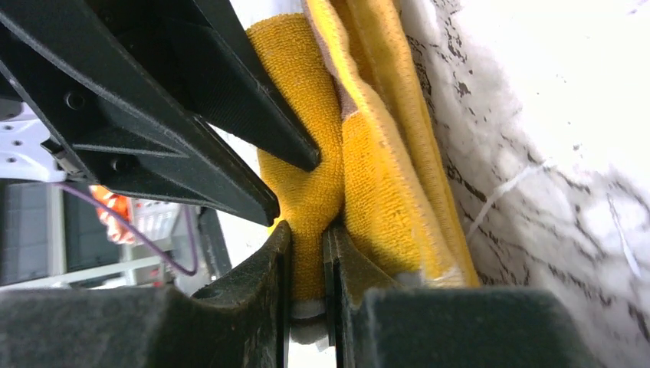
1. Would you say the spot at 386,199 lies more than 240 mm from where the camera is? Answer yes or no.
no
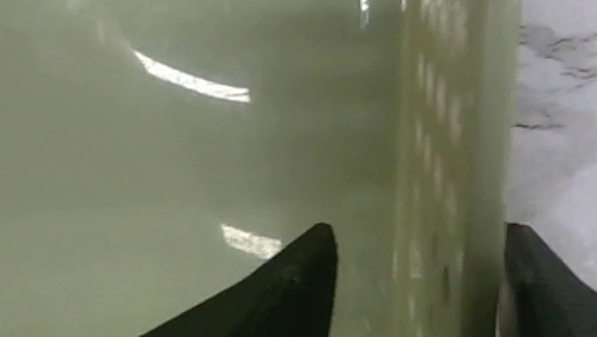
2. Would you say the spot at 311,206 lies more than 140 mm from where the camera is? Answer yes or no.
yes
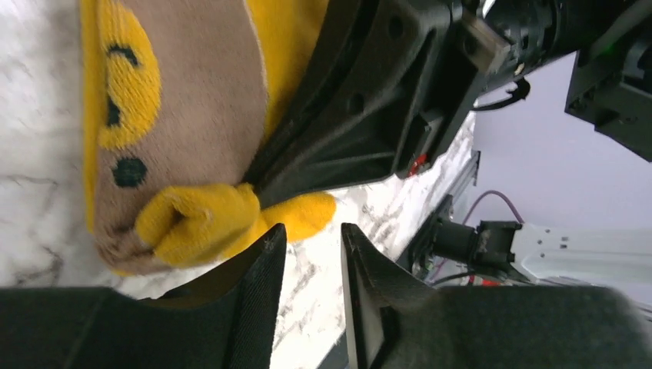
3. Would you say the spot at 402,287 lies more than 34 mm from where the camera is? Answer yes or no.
yes
